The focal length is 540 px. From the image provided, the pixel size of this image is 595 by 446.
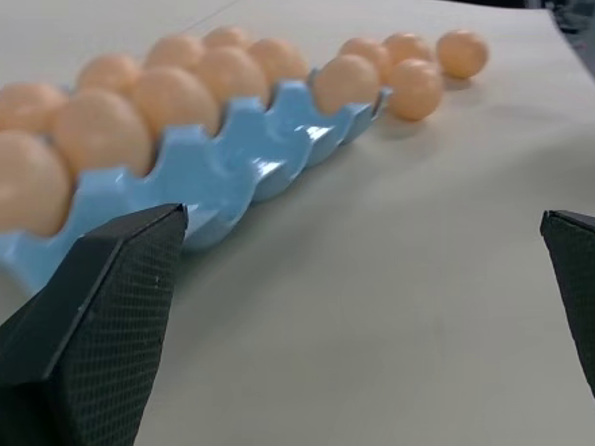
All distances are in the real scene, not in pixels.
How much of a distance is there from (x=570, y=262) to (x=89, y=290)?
0.079 metres

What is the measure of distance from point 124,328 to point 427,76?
0.984 feet

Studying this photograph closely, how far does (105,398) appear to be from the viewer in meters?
0.071

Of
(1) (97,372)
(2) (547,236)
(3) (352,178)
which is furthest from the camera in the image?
(3) (352,178)

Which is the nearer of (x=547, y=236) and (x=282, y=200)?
(x=547, y=236)

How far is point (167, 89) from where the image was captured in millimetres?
245

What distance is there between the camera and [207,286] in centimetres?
21.8

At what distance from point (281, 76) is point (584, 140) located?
21.9cm

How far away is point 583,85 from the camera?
45.8cm

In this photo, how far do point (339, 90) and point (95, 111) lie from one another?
13.4cm

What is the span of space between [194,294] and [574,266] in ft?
0.502

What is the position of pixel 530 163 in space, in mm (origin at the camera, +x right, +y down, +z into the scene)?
(148, -38, 324)

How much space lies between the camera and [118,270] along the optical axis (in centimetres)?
7.4

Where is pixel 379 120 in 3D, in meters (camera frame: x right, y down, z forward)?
(0.057, -0.071, 0.361)

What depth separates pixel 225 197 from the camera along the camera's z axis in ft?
0.713

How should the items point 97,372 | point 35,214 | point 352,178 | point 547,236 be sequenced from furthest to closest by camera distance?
point 352,178 → point 35,214 → point 547,236 → point 97,372

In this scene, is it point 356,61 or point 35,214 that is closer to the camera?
point 35,214

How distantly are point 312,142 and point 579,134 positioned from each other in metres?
0.230

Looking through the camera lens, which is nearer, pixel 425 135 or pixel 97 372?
pixel 97 372

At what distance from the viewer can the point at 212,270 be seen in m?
0.226

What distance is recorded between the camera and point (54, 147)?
8.60 inches

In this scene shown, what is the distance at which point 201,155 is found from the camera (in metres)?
0.224

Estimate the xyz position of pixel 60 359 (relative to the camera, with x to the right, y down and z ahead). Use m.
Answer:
(-0.026, 0.015, 0.061)
